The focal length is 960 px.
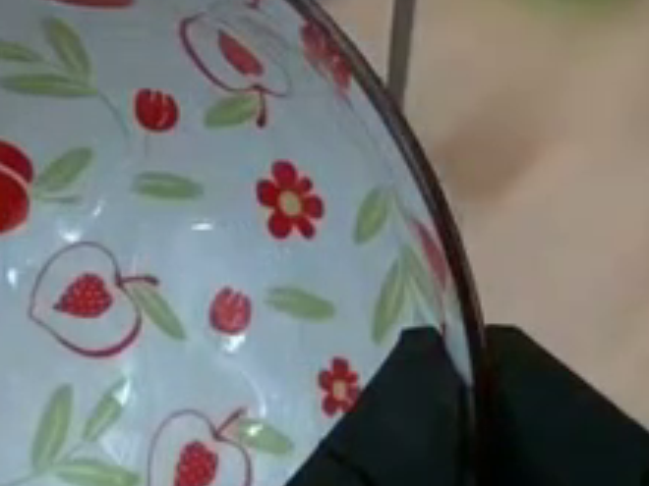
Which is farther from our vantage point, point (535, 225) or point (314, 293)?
point (535, 225)

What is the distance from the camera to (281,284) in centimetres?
14.6

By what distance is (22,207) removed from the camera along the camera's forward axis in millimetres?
161

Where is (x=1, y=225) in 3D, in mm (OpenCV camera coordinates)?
(-54, -3, 162)

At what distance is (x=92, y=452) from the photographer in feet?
0.519

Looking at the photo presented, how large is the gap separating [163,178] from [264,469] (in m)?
0.048

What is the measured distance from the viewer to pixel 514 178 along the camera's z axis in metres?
0.507

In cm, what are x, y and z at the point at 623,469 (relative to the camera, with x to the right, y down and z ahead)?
(2.2, 1.7, 7.1)

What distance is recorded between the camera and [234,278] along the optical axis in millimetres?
151

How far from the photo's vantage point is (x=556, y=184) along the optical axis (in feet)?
1.657

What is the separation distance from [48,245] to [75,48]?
0.036 meters

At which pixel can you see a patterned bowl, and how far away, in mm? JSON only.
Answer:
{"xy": [54, 240], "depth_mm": 162}

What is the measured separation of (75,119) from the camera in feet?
0.500

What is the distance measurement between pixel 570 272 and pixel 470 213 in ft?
0.193

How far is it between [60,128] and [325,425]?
0.208 ft

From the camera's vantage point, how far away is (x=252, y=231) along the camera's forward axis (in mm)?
147

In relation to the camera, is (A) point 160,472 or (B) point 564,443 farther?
(A) point 160,472
